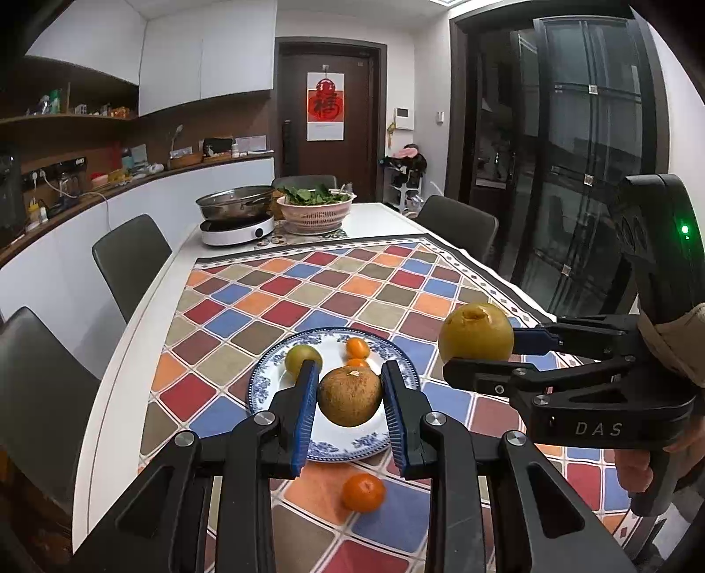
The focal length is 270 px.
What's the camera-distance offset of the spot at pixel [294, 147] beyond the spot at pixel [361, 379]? around 1.955 m
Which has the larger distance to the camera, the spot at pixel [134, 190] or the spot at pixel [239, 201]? the spot at pixel [134, 190]
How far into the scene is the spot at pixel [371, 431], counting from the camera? around 0.277 m
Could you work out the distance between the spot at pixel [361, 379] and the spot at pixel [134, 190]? around 1.761 m
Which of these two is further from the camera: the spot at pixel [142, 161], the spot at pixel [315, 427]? the spot at pixel [142, 161]
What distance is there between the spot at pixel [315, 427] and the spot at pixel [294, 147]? around 2.350 m
